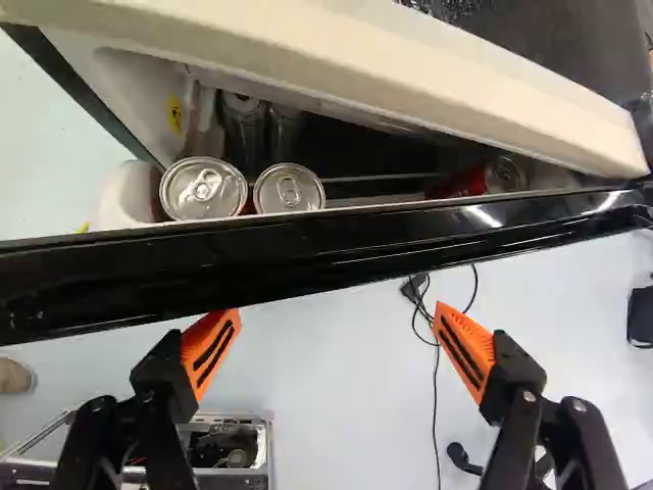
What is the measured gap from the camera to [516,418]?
95mm

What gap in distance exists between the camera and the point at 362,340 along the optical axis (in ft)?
3.125

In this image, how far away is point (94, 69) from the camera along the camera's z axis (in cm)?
14.0

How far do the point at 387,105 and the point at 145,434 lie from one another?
0.632 feet

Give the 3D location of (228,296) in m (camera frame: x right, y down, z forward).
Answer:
(-0.056, 0.022, 0.126)

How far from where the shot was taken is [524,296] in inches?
47.07

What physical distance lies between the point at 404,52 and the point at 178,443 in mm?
208

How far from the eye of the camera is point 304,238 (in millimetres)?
132

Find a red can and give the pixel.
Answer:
[480, 183]

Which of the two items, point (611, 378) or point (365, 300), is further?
point (611, 378)

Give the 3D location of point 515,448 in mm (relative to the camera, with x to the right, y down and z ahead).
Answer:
(64, 69, 85)

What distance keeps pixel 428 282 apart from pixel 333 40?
104.1 cm

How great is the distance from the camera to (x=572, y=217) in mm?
198

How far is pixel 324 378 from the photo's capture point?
35.31 inches

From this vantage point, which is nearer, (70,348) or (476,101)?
(476,101)

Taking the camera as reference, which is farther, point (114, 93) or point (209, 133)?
point (209, 133)

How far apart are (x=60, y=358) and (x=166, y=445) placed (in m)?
0.969

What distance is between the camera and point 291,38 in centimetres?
11.5
